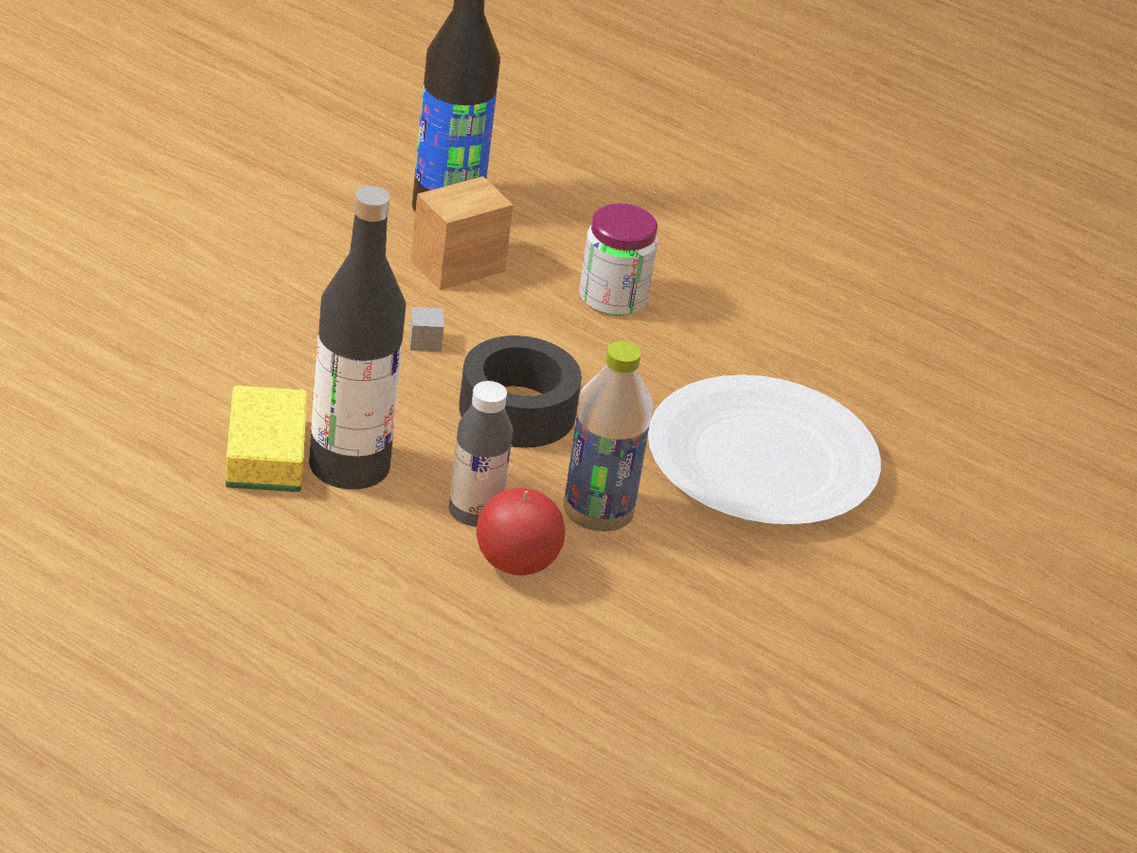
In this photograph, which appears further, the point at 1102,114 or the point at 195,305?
the point at 1102,114

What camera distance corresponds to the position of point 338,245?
110.22 inches

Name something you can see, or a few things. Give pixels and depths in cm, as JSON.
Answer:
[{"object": "jar", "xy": [619, 260], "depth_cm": 270.9}, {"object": "plate", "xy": [764, 449], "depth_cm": 260.8}]

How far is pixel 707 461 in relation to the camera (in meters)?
2.584

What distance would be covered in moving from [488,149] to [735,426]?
1.387 ft

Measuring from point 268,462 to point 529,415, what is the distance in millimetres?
256

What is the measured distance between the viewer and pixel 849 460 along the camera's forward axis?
2.600 meters

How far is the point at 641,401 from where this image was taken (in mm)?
2420

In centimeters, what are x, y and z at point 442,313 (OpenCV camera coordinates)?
(-12.5, -11.2, 267.5)

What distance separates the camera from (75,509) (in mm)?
2430

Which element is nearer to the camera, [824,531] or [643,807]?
[643,807]

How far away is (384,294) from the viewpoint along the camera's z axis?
93.71 inches

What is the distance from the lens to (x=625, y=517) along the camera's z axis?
2493mm

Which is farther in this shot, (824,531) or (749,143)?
(749,143)

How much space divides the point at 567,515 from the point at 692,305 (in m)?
0.375

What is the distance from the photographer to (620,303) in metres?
2.743

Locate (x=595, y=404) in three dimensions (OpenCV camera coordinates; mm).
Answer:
(24, -20, 2416)

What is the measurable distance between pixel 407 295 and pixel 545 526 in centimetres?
44.2
